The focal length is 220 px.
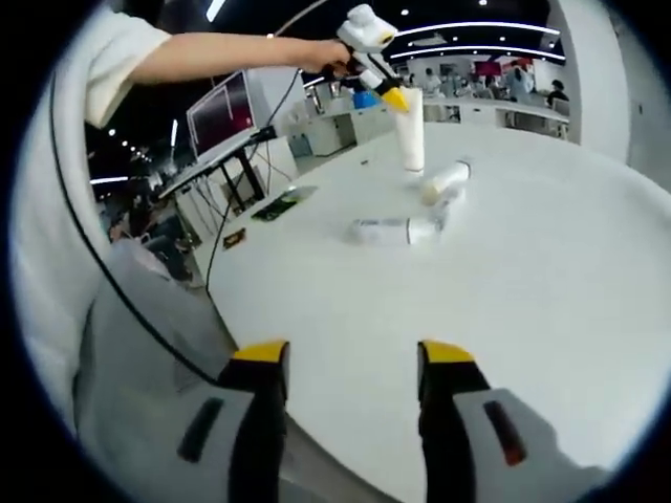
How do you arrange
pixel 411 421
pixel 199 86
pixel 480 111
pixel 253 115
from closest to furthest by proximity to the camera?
1. pixel 411 421
2. pixel 253 115
3. pixel 480 111
4. pixel 199 86

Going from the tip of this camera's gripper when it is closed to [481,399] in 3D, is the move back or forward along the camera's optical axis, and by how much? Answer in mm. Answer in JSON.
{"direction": "back", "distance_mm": 77}

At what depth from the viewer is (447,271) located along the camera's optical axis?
0.768 feet

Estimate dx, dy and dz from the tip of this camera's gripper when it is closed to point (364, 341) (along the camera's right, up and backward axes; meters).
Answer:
(0.002, -0.036, -0.068)

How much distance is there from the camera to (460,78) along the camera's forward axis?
133.81 inches

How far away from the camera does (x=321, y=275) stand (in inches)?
11.15

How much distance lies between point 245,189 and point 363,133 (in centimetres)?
181.9

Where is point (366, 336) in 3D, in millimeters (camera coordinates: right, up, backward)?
(16, -88, -199)

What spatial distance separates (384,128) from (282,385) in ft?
10.10

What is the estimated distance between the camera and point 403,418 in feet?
0.42

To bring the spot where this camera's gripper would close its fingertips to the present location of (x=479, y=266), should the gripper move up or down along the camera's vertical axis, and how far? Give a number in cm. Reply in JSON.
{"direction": "up", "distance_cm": 3.1}

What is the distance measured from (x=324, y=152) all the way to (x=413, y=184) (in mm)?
3657

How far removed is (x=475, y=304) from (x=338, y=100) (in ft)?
12.24

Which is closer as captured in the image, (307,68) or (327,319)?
(327,319)

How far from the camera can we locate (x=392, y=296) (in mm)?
230

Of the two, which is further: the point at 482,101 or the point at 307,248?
the point at 482,101

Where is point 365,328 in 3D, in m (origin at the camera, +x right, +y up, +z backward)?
(0.015, -0.082, -0.207)

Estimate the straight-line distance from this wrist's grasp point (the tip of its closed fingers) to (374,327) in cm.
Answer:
8.2

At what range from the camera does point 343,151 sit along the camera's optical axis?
374.1 centimetres

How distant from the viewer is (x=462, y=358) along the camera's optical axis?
85mm

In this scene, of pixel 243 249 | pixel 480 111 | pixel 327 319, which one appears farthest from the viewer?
pixel 480 111

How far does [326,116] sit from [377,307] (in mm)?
3728

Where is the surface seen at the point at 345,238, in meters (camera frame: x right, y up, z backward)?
(-0.007, 0.011, -0.334)

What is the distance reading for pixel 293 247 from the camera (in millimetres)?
352

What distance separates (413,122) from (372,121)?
278.0cm

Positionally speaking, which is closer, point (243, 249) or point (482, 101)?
point (243, 249)

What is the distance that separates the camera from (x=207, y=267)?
0.38 meters
